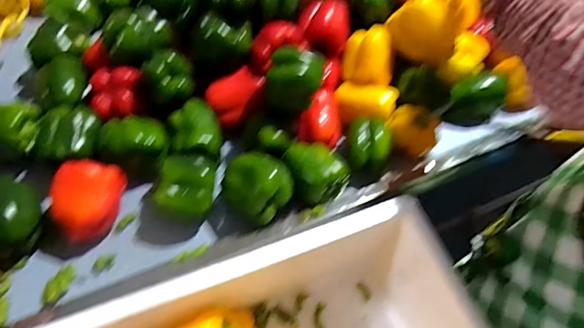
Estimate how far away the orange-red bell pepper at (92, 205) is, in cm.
55.8
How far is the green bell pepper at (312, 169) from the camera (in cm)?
60.2
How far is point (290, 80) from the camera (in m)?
0.562
